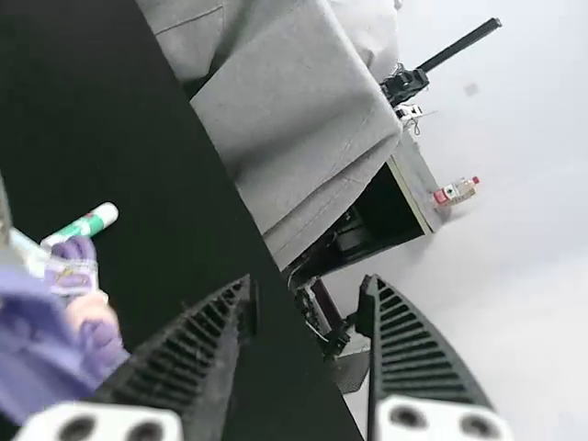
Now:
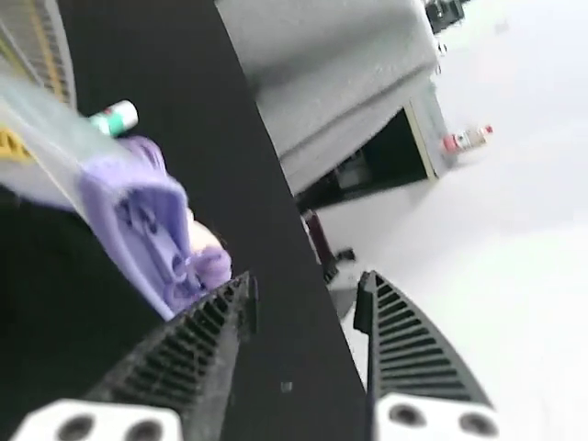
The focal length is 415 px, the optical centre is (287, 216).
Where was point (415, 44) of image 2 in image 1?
[377, 120]
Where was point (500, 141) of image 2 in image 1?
[490, 189]
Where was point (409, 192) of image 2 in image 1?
[408, 249]
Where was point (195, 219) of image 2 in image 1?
hidden
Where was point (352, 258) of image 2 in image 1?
hidden
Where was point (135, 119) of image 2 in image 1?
[115, 217]
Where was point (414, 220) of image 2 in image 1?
[417, 275]
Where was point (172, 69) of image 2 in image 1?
[149, 169]
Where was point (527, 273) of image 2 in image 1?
[536, 321]
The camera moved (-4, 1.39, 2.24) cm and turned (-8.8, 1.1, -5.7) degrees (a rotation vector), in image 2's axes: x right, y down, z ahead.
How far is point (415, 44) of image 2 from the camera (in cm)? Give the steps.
Match in image 1: (377, 120)
Lens distortion: small
Without the rotation = (377, 120) rotated by (8.8, -1.1, 5.7) degrees = (385, 60)
Parallax in x = 385 - 415 = -30 px
Pixels from centre = 385 - 287 = 98 px
Depth = (focal length · move right - pixels from centre · move ahead) / parallax = (415 · (-4) - 98 · 2.24) / (-30) = (-1660 - 219.52) / (-30) = -1879.52 / (-30) = 62.7 cm
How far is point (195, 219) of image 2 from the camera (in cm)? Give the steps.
Match in image 1: hidden, so can't triangulate
Depth by eye ≈ 44.7 cm
